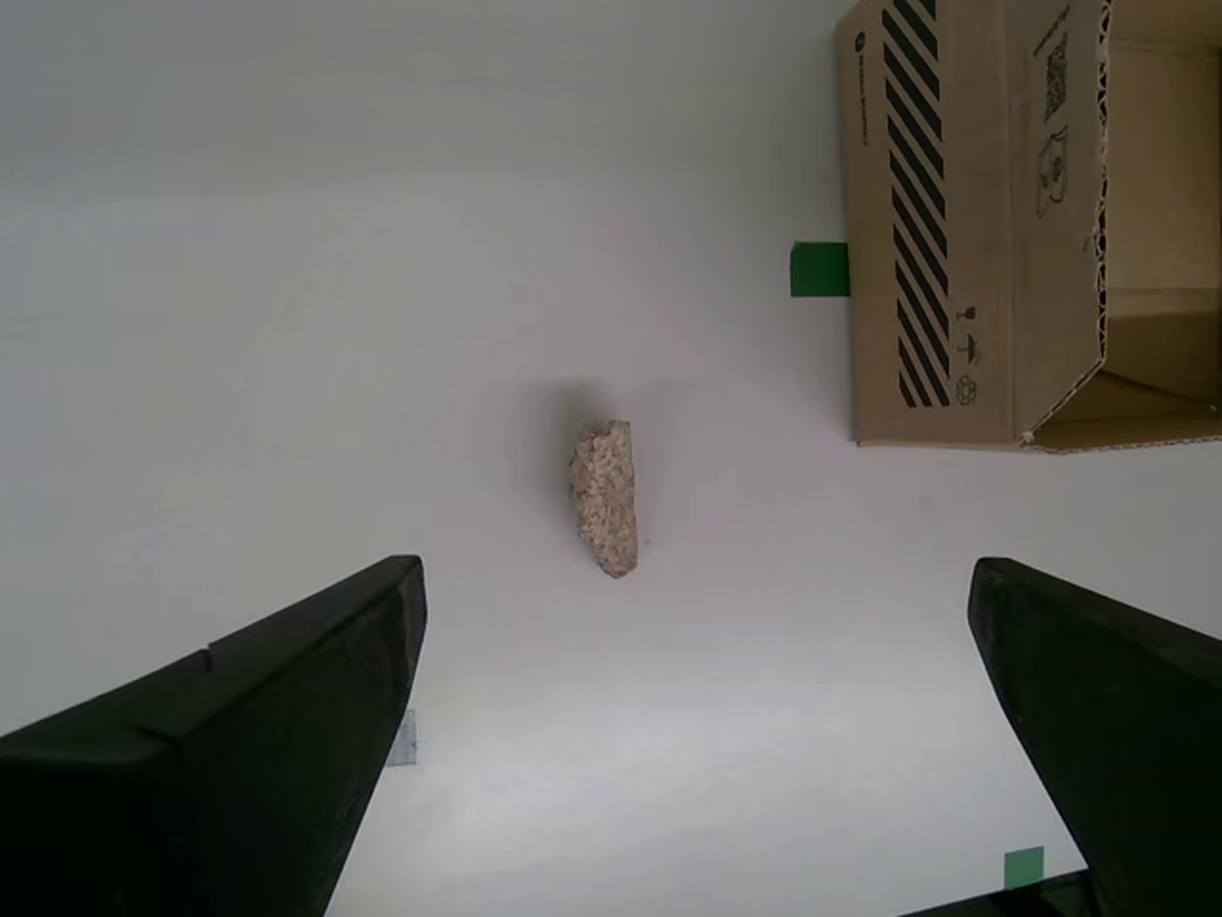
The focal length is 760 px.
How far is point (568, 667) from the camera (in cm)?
32.6
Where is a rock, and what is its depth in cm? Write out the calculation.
Location: (600, 472)
Opposite edges: (599, 425), (606, 572)
Apparent span = √((606 − 599)² + (572 − 425)²) = 147 px
Actual span ≈ 6.1 cm
Distance = focal length × actual span ÷ apparent span = 760 × 6.1 ÷ 147 = 31.5 cm
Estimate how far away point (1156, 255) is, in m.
0.391
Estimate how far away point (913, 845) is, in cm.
37.2
